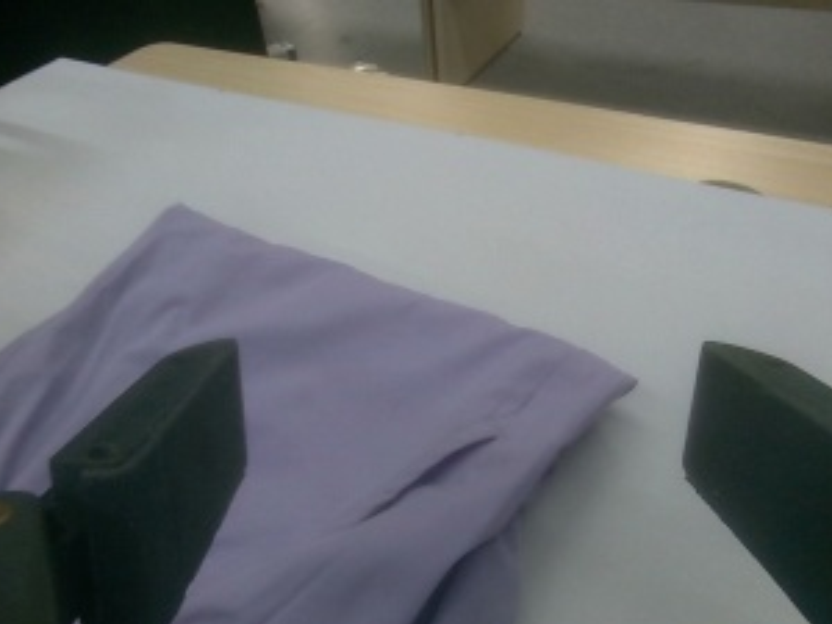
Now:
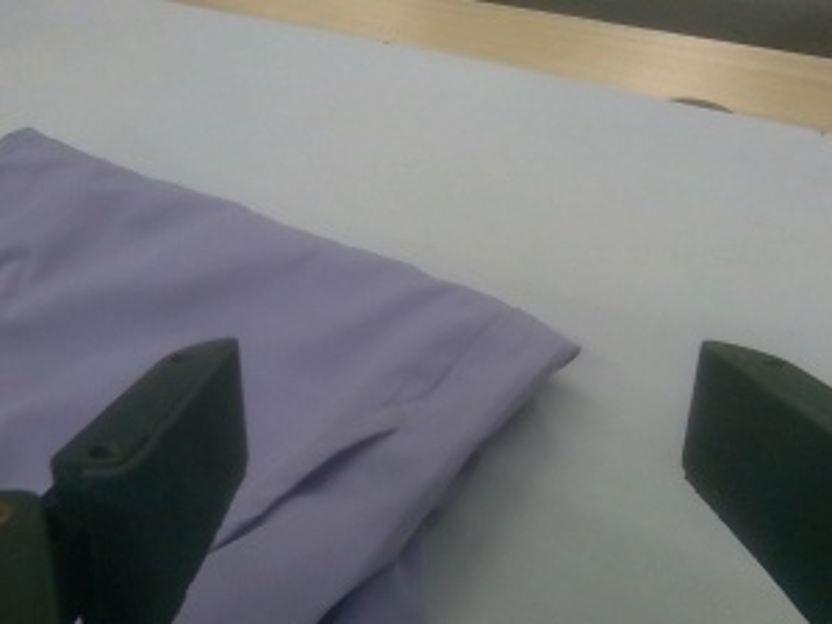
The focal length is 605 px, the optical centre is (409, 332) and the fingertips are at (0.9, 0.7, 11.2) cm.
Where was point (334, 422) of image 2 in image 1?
[444, 432]
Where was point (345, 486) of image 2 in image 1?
[457, 479]
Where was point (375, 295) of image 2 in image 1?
[465, 337]
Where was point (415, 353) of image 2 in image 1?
[504, 381]
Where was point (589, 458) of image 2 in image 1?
[646, 472]
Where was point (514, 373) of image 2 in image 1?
[585, 397]
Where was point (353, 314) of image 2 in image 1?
[449, 353]
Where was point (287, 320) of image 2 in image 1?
[394, 357]
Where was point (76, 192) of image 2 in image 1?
[219, 254]
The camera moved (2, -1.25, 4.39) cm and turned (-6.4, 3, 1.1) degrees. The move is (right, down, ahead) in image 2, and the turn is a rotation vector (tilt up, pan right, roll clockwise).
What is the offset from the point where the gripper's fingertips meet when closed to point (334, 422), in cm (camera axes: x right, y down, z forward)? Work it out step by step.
Match in image 1: (444, 432)
Lens distortion: small
Corrected for the turn = (444, 432) rotated by (6.4, -3, -1.1) degrees = (413, 363)
Shift in x = 413 − 334 = 79 px
Pixels from centre = 413 − 409 = 4 px
Depth = (focal length × move right − pixels from centre × move ahead) ÷ shift = (605 × 2 − 4 × 4.39) ÷ 79 = (1210 − 17.56) ÷ 79 = 1192.44 ÷ 79 = 15.1 cm
Right of the camera = (x − centre x) × depth ÷ focal length = (334 − 409) × 15.1 ÷ 605 = -1.9 cm
Down from the camera = (y − centre y) × depth ÷ focal length = (422 − 332) × 15.1 ÷ 605 = 2.2 cm
Offset = (right, down, depth) − fingertips = (-1.9, 2.2, 15.1) − (0.9, 0.7, 11.2) = (-2.8, 1.5, 3.9) cm
Between the fingers? no
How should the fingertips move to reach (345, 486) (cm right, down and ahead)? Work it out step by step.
Match in image 1: (457, 479)
Lens distortion: small
Corrected for the turn = (457, 479) rotated by (6.4, -3, -1.1) degrees = (427, 408)
Shift in x = 427 − 345 = 82 px
Pixels from centre = 427 − 409 = 18 px
Depth = (focal length × move right − pixels from centre × move ahead) ÷ shift = (605 × 2 − 18 × 4.39) ÷ 82 = (1210 − 79.02) ÷ 82 = 1130.98 ÷ 82 = 13.8 cm
Right of the camera = (x − centre x) × depth ÷ focal length = (345 − 409) × 13.8 ÷ 605 = -1.5 cm
Down from the camera = (y − centre y) × depth ÷ focal length = (486 − 332) × 13.8 ÷ 605 = 3.5 cm
Offset = (right, down, depth) − fingertips = (-1.5, 3.5, 13.8) − (0.9, 0.7, 11.2) = (-2.4, 2.8, 2.6) cm
Between the fingers? no
